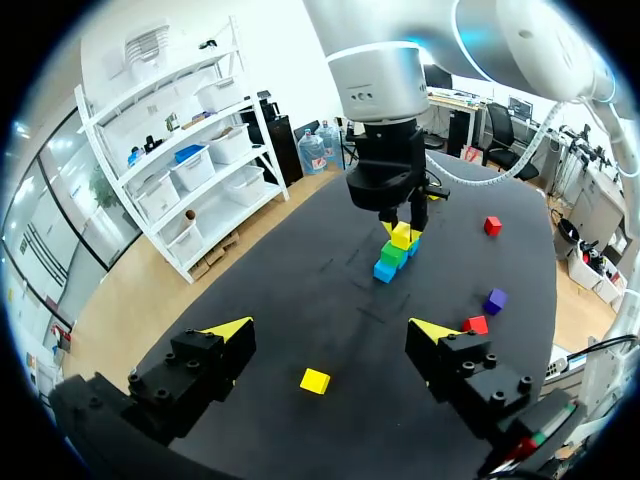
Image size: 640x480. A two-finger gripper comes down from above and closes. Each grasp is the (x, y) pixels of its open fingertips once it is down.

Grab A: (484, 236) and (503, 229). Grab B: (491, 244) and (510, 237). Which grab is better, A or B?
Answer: A

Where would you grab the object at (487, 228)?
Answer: [[478, 223], [503, 236]]

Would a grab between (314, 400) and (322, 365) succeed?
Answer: Yes

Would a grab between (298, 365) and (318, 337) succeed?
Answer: No

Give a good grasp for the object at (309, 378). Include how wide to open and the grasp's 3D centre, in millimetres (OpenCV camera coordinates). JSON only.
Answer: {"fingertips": [[300, 376], [334, 388]], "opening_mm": 52, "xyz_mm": [-18, 198, 255]}

